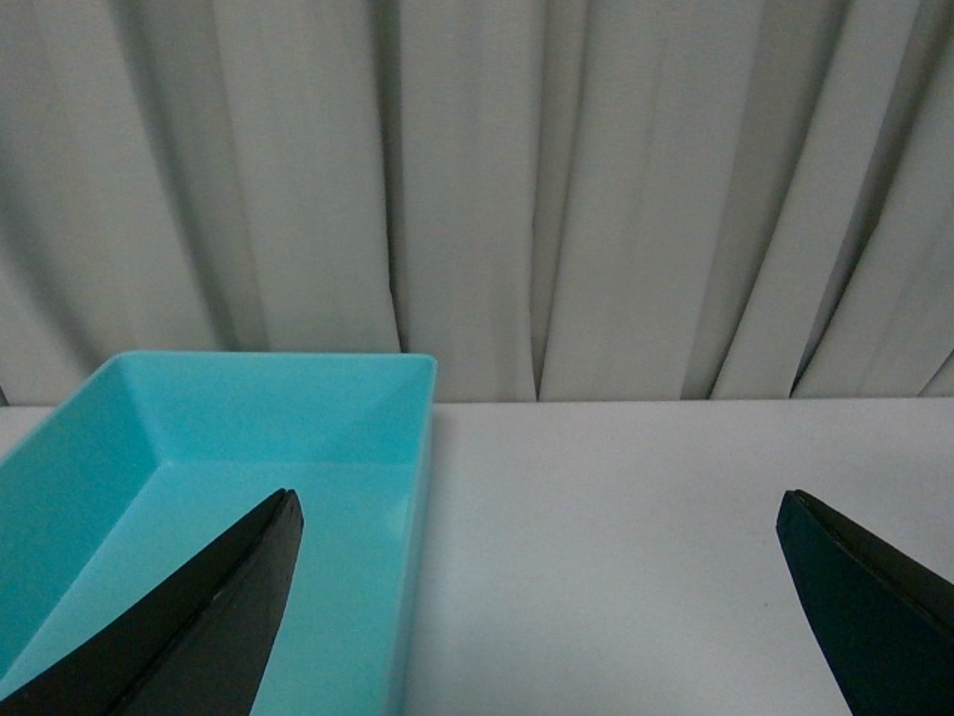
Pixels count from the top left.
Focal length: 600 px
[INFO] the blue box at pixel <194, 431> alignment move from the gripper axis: left 23.2 cm, then down 21.0 cm
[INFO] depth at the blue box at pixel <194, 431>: 46.9 cm
